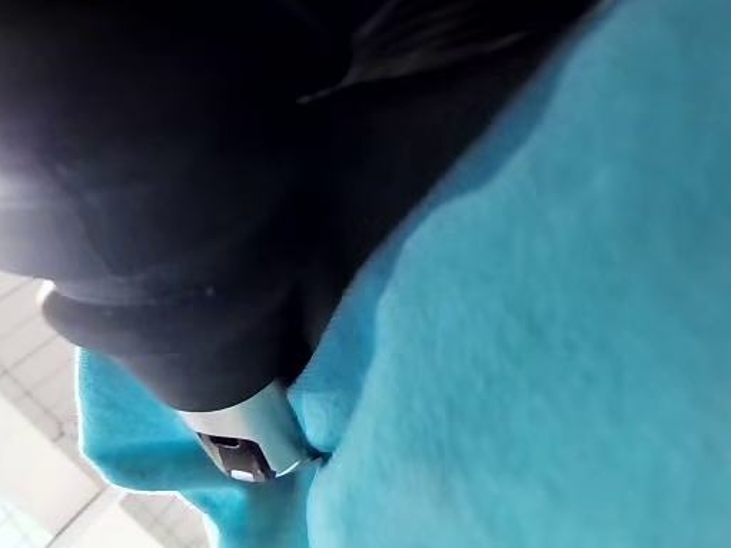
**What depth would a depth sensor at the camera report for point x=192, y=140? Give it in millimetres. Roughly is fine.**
43 millimeters

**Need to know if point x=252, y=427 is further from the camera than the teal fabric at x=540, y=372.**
yes

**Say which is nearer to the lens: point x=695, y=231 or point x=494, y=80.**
point x=695, y=231

